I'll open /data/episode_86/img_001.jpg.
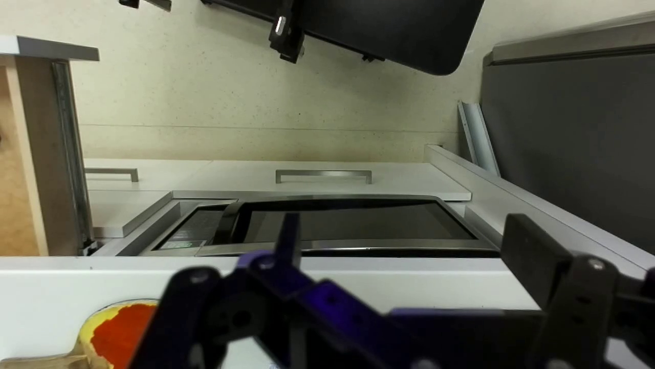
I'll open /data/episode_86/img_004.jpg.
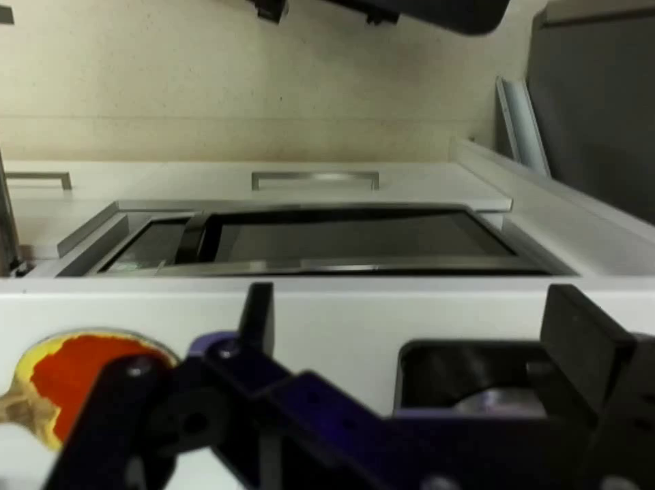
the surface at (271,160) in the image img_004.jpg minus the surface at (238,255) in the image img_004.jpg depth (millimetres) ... 589
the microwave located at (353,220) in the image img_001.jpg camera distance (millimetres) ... 697
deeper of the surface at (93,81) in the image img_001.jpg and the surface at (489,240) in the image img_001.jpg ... surface at (93,81) in the image img_001.jpg
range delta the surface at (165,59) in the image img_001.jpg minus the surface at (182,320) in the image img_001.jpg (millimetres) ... 1012
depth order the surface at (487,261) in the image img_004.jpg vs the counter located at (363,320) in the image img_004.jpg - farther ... surface at (487,261) in the image img_004.jpg
